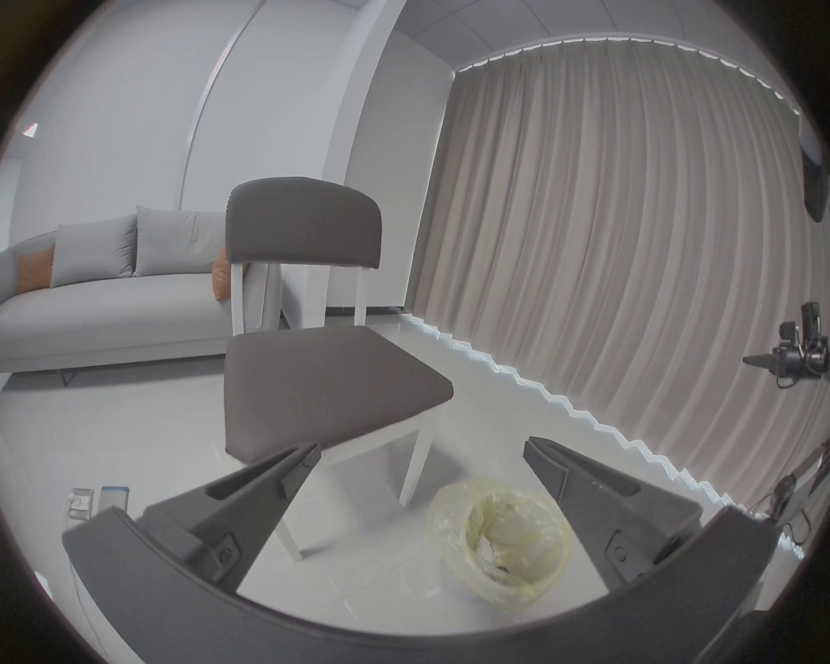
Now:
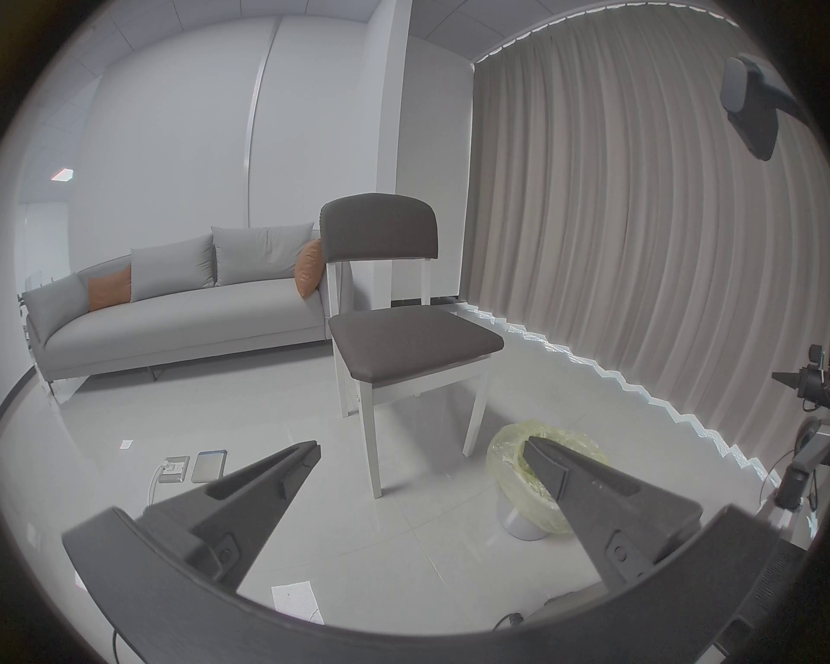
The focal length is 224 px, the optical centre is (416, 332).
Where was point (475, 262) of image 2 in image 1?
[424, 272]
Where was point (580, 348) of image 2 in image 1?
[528, 370]
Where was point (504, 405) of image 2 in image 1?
[447, 438]
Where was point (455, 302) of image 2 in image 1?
[400, 313]
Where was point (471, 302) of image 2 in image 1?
[416, 314]
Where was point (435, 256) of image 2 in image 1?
[375, 265]
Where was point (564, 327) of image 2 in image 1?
[512, 347]
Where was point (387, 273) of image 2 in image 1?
[322, 275]
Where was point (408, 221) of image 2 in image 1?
[344, 218]
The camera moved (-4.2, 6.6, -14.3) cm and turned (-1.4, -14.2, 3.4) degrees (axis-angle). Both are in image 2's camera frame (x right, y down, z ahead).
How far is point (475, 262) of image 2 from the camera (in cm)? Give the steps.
Match in image 1: (424, 272)
Lens distortion: small
With the camera's turn undone = (424, 272) rotated by (1.4, 14.2, -3.4) degrees = (478, 262)
Shift in x = 478 - 475 = 3 px, too small to triangulate
Depth by eye ≈ 218.8 cm
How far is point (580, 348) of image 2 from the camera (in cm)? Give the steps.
Match in image 1: (528, 370)
Lens distortion: too large to triangulate
Depth by eye ≈ 134.8 cm
